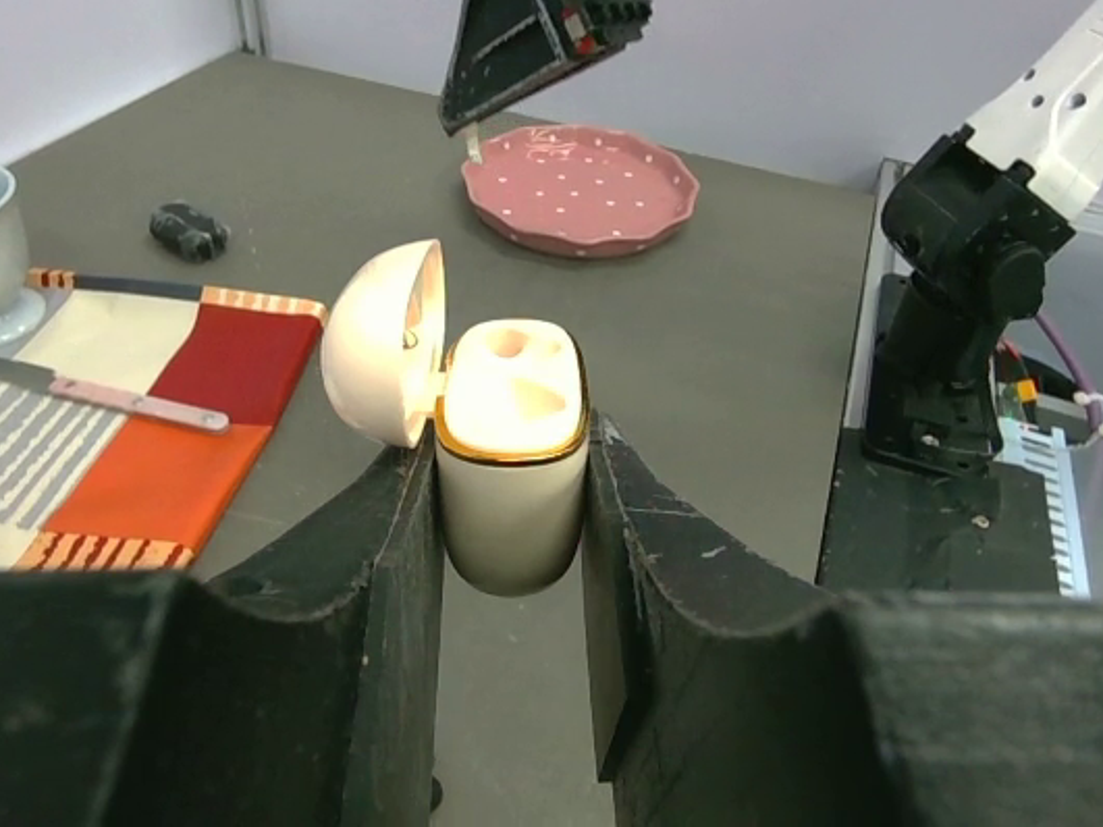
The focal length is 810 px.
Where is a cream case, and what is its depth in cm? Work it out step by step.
Pixel: (505, 402)
Edges: (368, 261), (578, 538)
Size in the image = sqrt((578 - 368)**2 + (538 - 261)**2) = 348 px
Actual size ~ 5.1 cm
Depth = focal length * actual size / size in the image = 810 * 5.1 / 348 = 11.9 cm
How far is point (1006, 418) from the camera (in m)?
0.509
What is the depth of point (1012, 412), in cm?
51.3
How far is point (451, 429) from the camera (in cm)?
11.5
